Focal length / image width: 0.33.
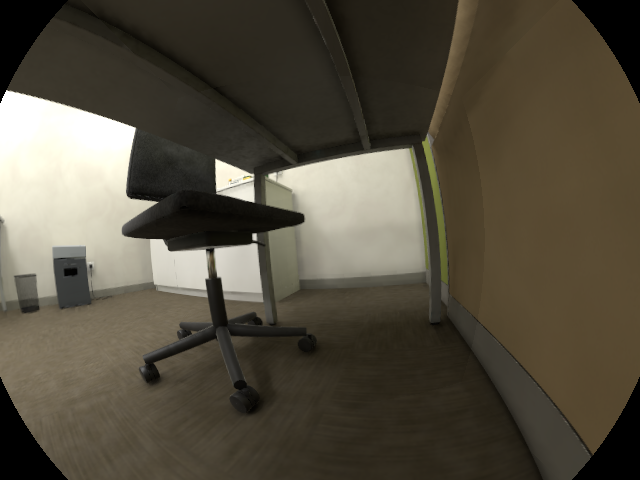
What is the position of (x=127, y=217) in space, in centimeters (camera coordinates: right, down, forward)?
(-215.9, -25.2, 164.0)

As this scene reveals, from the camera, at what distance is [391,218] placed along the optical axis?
4.771 feet

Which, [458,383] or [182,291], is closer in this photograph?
[458,383]

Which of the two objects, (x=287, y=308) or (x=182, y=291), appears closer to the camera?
(x=287, y=308)

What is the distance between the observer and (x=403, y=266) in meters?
1.427

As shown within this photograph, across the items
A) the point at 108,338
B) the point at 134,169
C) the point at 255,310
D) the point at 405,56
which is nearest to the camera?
the point at 405,56

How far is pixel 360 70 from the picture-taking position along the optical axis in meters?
0.362

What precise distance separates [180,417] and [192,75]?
2.376 feet

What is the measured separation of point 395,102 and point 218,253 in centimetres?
139.9

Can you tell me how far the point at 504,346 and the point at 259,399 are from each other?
0.522 m

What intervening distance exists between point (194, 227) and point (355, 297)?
105.2 centimetres

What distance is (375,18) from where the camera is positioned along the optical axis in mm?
210

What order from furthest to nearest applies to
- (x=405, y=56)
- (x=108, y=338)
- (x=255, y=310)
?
1. (x=255, y=310)
2. (x=108, y=338)
3. (x=405, y=56)

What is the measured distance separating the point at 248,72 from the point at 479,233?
0.653 m

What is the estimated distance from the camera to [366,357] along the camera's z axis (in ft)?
1.757

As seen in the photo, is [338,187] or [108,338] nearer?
[108,338]

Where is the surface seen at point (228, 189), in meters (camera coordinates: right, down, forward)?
(-0.648, -0.358, 1.360)

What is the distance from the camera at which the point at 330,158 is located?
80.3cm

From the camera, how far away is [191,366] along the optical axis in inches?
18.85

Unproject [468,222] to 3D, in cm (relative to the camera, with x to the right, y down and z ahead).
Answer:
(41.1, -4.8, 47.8)

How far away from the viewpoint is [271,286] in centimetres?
88.8

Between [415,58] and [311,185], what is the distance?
1371mm

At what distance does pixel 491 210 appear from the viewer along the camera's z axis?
0.337 metres
